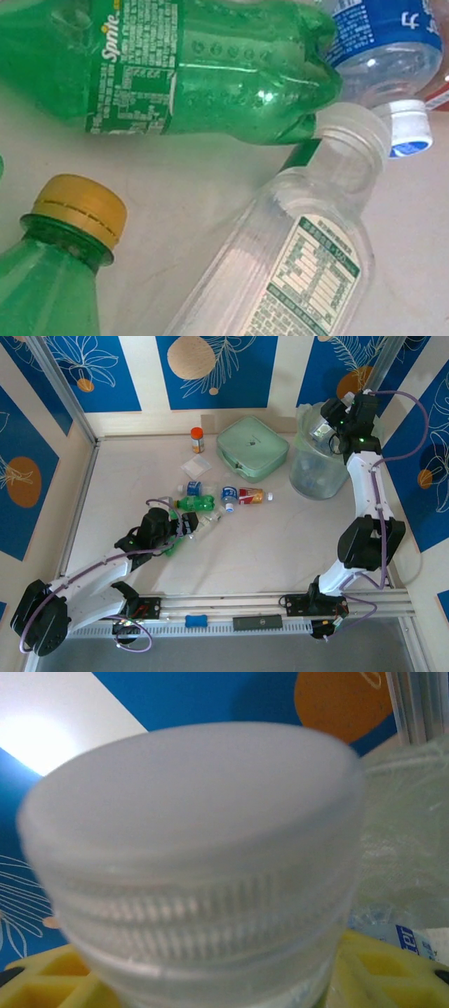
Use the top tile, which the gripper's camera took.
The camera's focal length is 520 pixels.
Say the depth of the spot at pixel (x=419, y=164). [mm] I'd estimate 312mm.
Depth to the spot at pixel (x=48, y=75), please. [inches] It's roughly 6.9in from the lens.
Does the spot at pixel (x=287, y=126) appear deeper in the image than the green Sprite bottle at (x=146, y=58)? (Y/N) Y
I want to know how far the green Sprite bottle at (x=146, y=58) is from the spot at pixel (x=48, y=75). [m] About 0.035m, straight-line.
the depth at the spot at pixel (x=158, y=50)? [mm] The camera is 174mm from the spot at pixel (x=158, y=50).
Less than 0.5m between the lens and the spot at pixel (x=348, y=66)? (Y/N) Y
